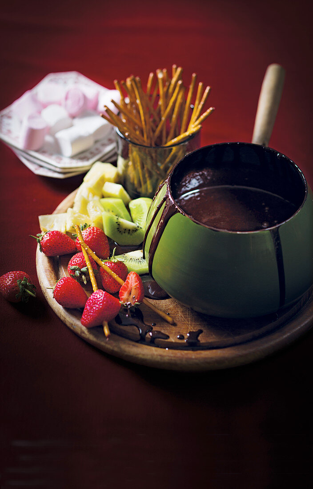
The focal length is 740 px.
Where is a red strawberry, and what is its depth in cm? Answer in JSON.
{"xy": [55, 243], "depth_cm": 69.3}
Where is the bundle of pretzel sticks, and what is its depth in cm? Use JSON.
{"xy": [156, 125], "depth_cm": 79.5}
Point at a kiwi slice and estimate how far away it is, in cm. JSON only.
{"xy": [122, 230], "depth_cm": 71.9}
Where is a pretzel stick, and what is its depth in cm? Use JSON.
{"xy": [91, 275], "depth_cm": 66.6}
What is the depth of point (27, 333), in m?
0.661
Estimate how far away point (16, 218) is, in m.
0.785
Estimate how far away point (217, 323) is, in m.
0.638
